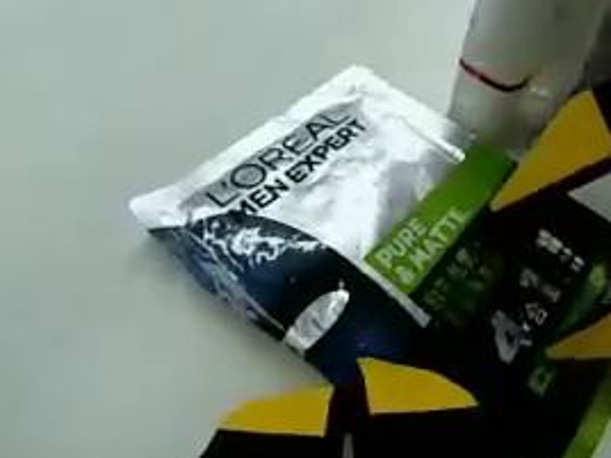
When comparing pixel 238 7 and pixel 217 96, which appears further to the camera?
pixel 238 7

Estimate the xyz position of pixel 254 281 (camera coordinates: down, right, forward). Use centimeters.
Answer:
(1.6, -1.5, 14.2)

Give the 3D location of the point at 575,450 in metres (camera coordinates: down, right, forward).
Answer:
(0.069, 0.077, 0.116)

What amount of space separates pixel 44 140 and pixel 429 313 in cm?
16.1

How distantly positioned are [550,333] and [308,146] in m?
0.106

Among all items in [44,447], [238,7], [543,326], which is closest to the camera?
[44,447]

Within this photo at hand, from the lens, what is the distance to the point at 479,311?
14.0 cm

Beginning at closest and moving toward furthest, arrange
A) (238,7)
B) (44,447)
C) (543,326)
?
(44,447) → (543,326) → (238,7)

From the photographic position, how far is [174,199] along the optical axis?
0.157 metres

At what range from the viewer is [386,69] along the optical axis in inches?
8.18

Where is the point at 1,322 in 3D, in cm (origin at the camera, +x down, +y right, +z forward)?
(3.5, -9.9, 13.5)

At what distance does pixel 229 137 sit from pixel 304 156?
31mm

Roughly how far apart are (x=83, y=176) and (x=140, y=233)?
0.037 meters

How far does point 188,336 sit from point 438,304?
75 mm

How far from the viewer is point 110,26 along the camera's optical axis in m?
0.222

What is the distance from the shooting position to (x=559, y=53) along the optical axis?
14.5 cm

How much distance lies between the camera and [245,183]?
16.4cm

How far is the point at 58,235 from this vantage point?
15.4 cm

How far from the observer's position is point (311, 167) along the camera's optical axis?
17.0 cm

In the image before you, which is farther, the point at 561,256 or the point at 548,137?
the point at 561,256

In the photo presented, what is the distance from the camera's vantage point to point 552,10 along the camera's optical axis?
0.421 feet

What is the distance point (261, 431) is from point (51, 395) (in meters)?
0.079

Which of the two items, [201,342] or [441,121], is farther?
[441,121]
